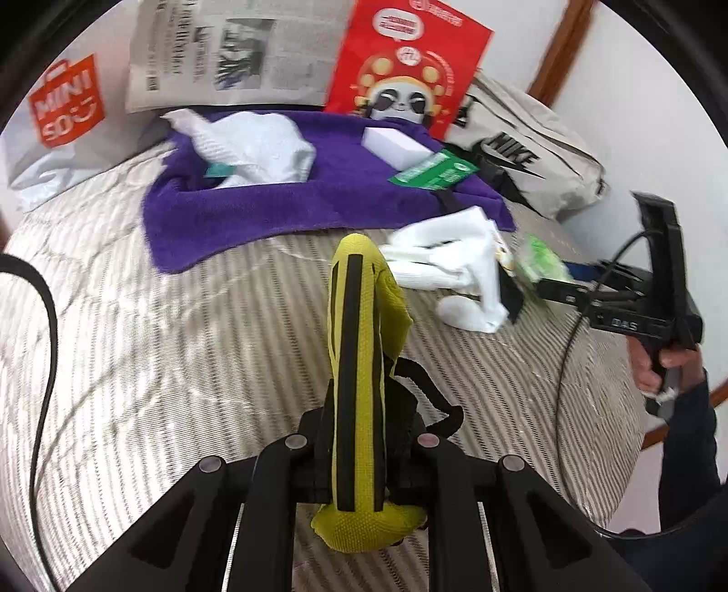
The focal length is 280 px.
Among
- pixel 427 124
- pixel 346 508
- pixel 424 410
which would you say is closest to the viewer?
pixel 346 508

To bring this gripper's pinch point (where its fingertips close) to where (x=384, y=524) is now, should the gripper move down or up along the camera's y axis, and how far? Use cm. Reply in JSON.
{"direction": "down", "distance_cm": 2.1}

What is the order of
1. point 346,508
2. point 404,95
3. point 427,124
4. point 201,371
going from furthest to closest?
point 427,124 > point 404,95 > point 201,371 > point 346,508

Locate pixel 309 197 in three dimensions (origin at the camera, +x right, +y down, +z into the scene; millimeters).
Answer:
(-34, -80, 177)

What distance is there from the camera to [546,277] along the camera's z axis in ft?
0.708

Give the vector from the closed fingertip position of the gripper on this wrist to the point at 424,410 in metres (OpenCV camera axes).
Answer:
(0.037, 0.018, 0.017)

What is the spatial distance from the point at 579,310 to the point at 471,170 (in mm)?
231

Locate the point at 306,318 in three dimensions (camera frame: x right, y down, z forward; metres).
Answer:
(-0.031, 0.002, 0.163)

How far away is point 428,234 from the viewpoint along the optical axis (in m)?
0.181

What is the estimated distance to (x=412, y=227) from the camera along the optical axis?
18.6 cm

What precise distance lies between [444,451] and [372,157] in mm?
340

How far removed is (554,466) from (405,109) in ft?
1.573

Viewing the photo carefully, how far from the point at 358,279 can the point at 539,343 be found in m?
0.203

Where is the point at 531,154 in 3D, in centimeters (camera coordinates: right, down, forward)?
(30.1, -28.1, 35.8)

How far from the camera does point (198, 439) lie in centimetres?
10.6

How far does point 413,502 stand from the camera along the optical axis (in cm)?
6.7

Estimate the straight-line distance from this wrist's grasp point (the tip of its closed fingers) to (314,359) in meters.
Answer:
0.033

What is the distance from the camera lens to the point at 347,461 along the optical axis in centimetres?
6.7

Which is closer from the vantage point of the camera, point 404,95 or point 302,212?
point 302,212

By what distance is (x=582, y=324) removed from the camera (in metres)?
0.259

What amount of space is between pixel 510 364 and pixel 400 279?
0.346 feet

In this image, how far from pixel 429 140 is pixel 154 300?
397mm

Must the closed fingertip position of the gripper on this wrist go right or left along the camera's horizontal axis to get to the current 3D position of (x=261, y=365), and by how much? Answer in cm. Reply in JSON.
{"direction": "left", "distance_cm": 5.1}

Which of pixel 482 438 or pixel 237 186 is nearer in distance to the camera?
pixel 482 438

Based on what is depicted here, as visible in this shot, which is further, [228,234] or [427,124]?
[427,124]

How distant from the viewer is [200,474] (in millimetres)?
62

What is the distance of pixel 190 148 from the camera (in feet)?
0.605
